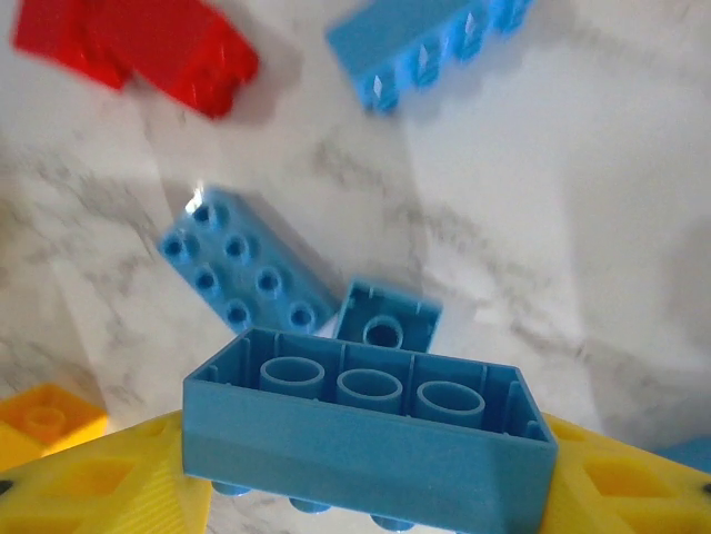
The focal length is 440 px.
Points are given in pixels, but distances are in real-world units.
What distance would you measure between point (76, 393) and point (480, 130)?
19.7cm

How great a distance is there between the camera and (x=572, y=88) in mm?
150

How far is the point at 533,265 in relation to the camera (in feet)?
0.511

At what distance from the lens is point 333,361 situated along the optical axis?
0.095 metres

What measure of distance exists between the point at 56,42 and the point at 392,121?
0.115 metres

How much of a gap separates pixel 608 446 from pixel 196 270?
12.7 centimetres

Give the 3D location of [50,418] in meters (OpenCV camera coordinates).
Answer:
(-0.120, 0.058, 0.170)

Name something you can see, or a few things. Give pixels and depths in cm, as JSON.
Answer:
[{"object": "blue studded lego", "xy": [250, 267], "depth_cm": 14.9}, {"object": "long blue lego", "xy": [367, 428], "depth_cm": 7.0}]

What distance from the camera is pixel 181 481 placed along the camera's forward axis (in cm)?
8.2

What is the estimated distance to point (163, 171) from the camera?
0.174m

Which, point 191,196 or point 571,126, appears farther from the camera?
point 191,196

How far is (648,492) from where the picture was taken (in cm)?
7.0

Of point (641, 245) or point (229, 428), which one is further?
point (641, 245)

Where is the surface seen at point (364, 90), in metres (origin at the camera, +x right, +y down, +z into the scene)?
(0.003, -0.056, 0.136)

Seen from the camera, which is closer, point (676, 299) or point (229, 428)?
point (229, 428)

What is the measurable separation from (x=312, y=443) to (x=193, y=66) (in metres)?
0.123

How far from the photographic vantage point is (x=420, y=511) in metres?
0.070

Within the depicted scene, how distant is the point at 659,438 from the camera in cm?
15.4
